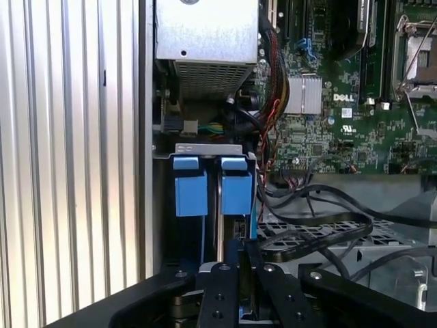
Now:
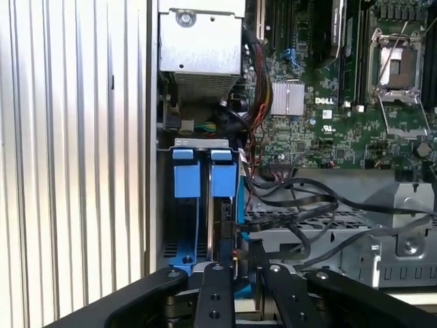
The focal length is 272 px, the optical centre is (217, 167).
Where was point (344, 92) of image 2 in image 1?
[367, 88]
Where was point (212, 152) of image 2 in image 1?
[223, 160]
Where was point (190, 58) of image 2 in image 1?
[194, 43]
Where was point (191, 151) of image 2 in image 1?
[196, 159]
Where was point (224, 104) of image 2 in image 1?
[231, 101]
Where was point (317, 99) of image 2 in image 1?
[335, 96]
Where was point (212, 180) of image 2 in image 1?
[222, 194]
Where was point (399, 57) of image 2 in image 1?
[428, 48]
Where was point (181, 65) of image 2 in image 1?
[183, 52]
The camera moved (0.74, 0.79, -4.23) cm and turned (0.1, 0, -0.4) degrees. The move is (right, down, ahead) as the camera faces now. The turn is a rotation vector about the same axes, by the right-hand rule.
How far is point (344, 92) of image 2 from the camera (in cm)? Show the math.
Same point in image 1: (367, 88)
Lens distortion: small
Corrected for the turn = (367, 88) rotated by (-0.1, 0, 0.4) degrees = (367, 90)
Parallax in x = 367 - 344 = 23 px
Pixels from centre = 367 - 217 = 150 px
Depth = (focal length * move right - pixels from centre * move ahead) / parallax = (272 * 0.74 - 150 * (-4.23)) / 23 = (201.28 - (-634.5)) / 23 = 835.78 / 23 = 36.3 cm
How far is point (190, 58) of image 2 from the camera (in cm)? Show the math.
Same point in image 1: (194, 43)
Lens distortion: small
Corrected for the turn = (194, 43) rotated by (-0.1, 0, 0.4) degrees = (195, 43)
Parallax in y = 43 - 58 = -15 px
Pixels from centre = 43 - 167 = -124 px
Depth = (focal length * move down - pixels from centre * move ahead) / parallax = (272 * 0.79 - (-124) * (-4.23)) / (-15) = (214.88 - 524.52) / (-15) = -309.64 / (-15) = 20.6 cm
